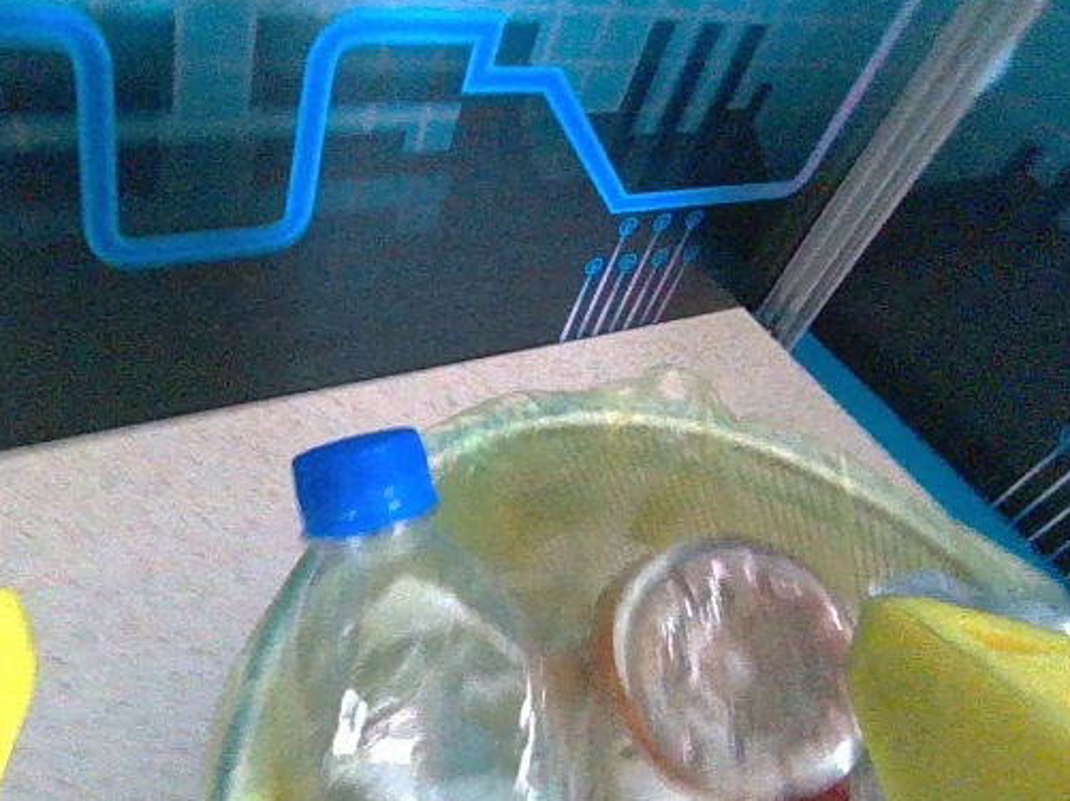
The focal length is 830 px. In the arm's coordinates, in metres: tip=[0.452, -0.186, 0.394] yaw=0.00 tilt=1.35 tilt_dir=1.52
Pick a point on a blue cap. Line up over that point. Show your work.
Blue cap: pixel (364, 477)
Where the gripper would land: below the picture
Gap right in the picture ≈ -0.004 m
Gap up in the picture ≈ 0.063 m
Picture right, in the arm's axes = (cos(yaw), sin(yaw)) = (cos(0.00), sin(0.00)) = (1.000, 0.000)
Picture up, in the arm's axes = (-sin(yaw), cos(yaw)) = (0.000, 1.000)
Move = gap right × picture right + gap up × picture up = -0.004 × (1.000, 0.000) + 0.063 × (0.000, 1.000) = (-0.004, 0.063) m
Target = tip + move = (0.452, -0.186) + (-0.004, 0.063) = (0.448, -0.123) m
Length of the move = √((-0.004)² + 0.063²) = 0.063 m
Lined up before moving (within 0.02 m)? 0.063 ≥ 0.02, so no
